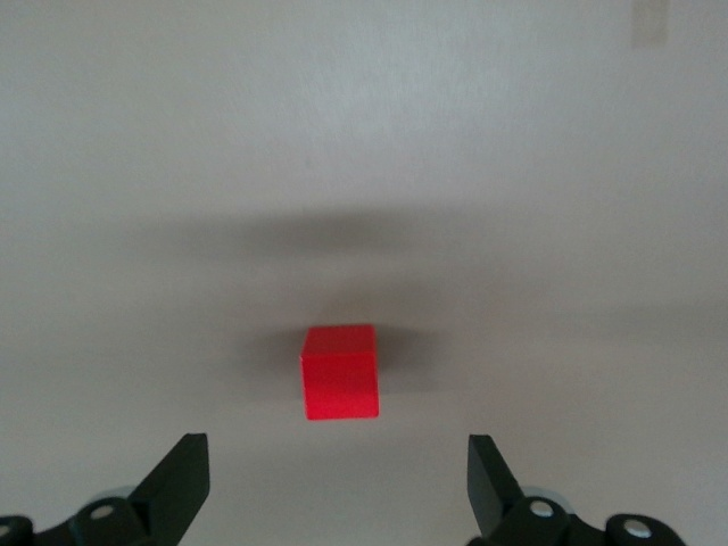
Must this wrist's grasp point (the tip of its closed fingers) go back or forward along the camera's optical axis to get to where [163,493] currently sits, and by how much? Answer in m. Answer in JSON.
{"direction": "back", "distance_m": 0.047}

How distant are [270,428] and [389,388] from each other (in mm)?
100

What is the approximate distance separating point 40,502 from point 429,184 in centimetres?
40.4

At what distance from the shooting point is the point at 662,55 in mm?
282

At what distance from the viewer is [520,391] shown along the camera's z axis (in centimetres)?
34.2

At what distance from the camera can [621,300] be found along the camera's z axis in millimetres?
324

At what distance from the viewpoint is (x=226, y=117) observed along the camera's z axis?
0.287 meters

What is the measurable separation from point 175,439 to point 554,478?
1.019 ft

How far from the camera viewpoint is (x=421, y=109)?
11.34 inches

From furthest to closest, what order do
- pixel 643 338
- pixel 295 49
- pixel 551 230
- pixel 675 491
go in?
pixel 675 491 > pixel 643 338 > pixel 551 230 > pixel 295 49

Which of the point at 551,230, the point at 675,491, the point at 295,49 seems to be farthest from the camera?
the point at 675,491

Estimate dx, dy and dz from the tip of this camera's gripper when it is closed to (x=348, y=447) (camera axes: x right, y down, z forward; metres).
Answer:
(-0.005, 0.074, 0.188)

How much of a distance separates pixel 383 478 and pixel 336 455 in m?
0.045

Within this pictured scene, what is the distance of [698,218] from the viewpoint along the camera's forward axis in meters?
0.310

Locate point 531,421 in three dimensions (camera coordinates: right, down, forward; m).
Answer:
(0.131, 0.114, 0.349)

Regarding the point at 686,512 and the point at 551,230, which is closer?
the point at 551,230

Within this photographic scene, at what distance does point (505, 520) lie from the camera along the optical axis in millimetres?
102

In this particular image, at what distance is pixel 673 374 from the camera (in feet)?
1.118

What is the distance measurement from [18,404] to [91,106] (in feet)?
0.770

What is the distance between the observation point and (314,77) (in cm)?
28.2

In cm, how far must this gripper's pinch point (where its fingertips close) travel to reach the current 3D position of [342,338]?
14.3

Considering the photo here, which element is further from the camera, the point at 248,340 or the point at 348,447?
the point at 348,447

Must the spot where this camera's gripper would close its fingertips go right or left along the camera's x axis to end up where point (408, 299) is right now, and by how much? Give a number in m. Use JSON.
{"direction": "right", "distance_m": 0.040}

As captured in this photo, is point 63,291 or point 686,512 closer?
point 63,291

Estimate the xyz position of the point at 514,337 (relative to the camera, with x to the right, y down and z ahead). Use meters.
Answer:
(0.110, 0.045, 0.331)

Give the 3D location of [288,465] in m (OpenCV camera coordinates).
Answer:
(-0.064, 0.153, 0.356)

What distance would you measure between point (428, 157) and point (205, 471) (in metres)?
0.229
